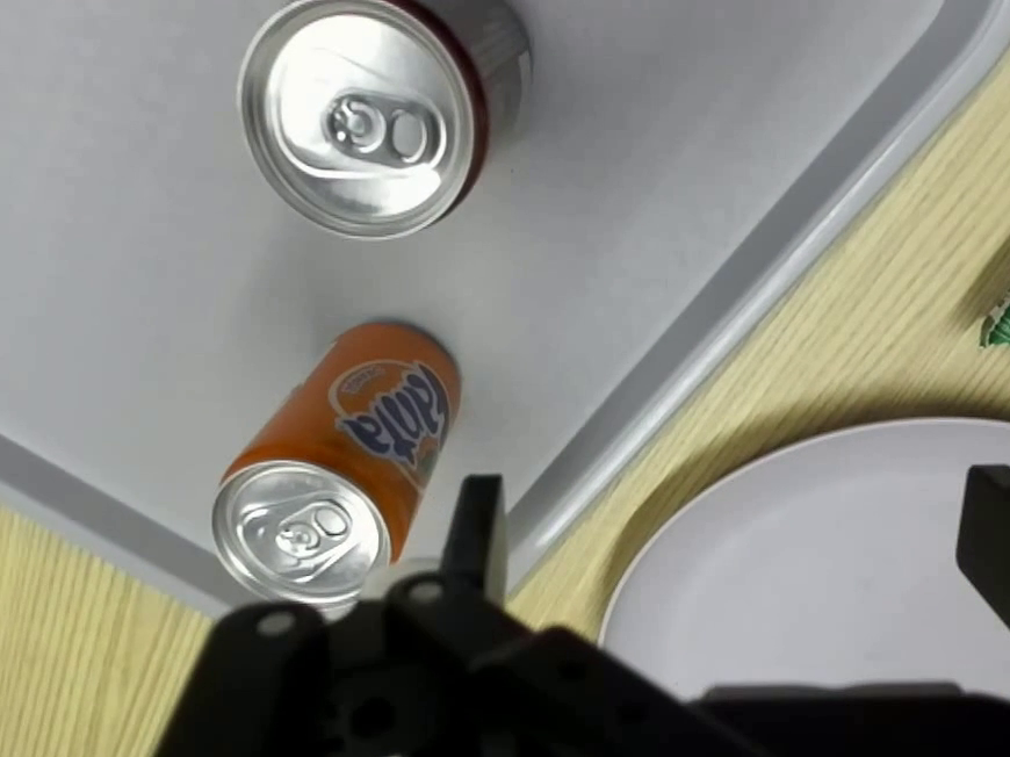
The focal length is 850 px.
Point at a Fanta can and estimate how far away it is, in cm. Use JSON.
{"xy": [326, 477], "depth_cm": 23.9}
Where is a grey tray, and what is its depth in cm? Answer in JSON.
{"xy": [88, 300], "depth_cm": 33.3}
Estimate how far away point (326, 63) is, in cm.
18.8
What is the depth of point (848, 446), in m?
0.330
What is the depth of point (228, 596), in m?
0.385
